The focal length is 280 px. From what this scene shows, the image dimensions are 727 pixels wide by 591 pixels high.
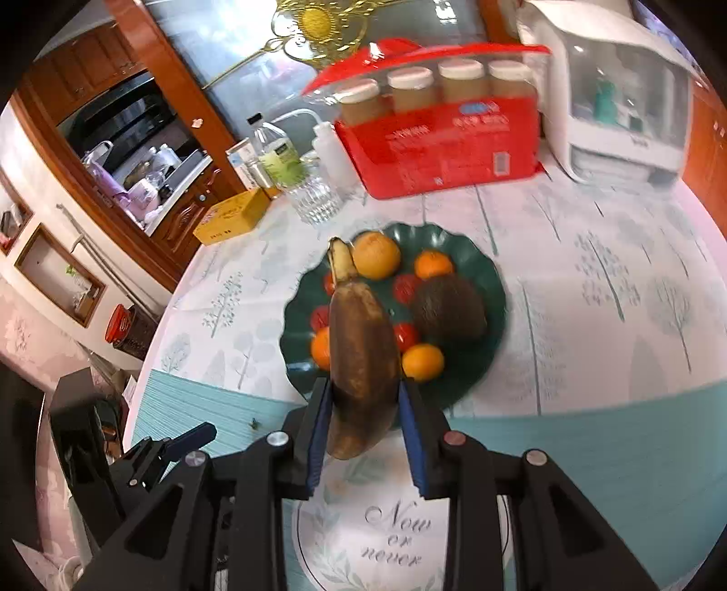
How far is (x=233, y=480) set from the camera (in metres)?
0.065

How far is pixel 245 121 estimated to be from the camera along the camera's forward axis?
1.612 ft

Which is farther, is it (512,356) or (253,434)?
(253,434)

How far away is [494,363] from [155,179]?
1708 mm

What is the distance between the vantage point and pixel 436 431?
8.5 cm

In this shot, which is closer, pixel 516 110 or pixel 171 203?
pixel 516 110

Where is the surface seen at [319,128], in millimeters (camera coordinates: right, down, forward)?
(-77, -316, 396)

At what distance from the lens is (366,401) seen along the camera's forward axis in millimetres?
114

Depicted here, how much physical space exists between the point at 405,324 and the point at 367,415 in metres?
0.148

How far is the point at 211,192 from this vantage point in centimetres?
138.6

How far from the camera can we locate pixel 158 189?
1.073 m

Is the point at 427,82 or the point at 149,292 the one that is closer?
the point at 427,82

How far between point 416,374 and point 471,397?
55 mm

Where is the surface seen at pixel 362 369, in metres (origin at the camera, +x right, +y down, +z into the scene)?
(-0.001, 0.023, 0.113)

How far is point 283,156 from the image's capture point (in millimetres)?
462

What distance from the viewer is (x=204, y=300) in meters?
0.453

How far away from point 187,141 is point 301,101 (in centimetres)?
161.7

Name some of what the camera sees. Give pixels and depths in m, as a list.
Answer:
- overripe brown banana (361, 354): 0.113 m
